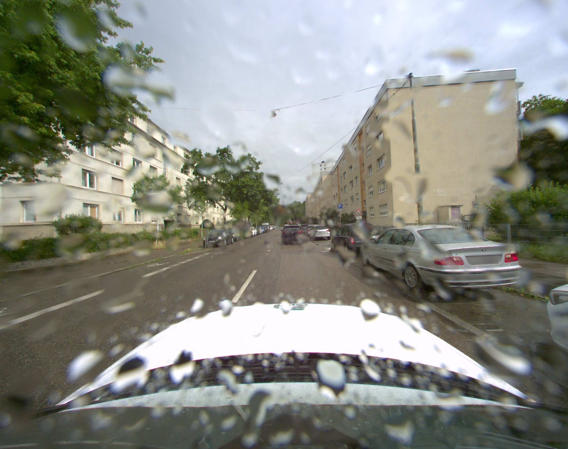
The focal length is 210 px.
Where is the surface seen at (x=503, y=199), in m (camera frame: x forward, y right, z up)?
(9.56, 9.69, 1.04)

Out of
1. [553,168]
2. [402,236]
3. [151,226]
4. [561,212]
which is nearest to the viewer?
[402,236]

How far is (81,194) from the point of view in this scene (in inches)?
730

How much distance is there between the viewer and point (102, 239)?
1221 centimetres

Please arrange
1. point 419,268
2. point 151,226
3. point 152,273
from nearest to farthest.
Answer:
1. point 419,268
2. point 152,273
3. point 151,226

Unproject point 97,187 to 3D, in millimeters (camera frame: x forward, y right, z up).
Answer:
(20362, -18241, 3337)

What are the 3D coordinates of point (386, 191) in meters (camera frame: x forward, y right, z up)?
(23.32, 10.83, 3.47)

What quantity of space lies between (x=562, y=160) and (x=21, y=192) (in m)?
45.8

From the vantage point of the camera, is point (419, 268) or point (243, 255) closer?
point (419, 268)

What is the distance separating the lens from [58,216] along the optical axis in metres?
16.6

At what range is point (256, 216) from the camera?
57.5 metres

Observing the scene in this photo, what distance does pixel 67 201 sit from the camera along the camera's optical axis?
684 inches

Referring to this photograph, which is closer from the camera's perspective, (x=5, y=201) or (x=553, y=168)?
(x=5, y=201)

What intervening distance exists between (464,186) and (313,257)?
20900 millimetres

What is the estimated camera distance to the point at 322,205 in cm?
6293

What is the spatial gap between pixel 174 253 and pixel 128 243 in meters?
3.61

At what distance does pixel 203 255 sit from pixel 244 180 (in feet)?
56.5

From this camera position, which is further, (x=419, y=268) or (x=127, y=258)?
(x=127, y=258)

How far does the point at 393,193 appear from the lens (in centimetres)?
2183

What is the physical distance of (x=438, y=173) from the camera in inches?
850

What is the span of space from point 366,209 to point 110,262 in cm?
2862

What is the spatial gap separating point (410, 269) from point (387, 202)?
20.6m

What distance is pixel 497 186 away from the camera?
2127 centimetres
